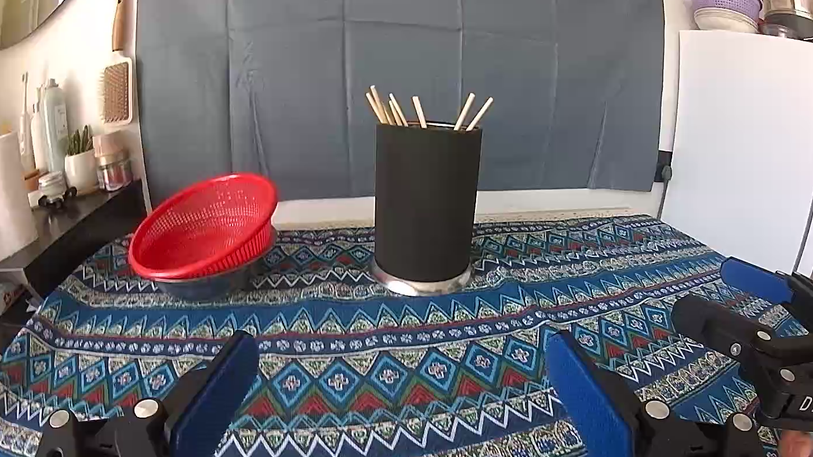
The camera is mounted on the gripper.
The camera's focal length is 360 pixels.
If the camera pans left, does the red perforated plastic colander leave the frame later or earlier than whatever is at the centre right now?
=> later
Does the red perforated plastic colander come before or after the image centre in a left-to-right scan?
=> before
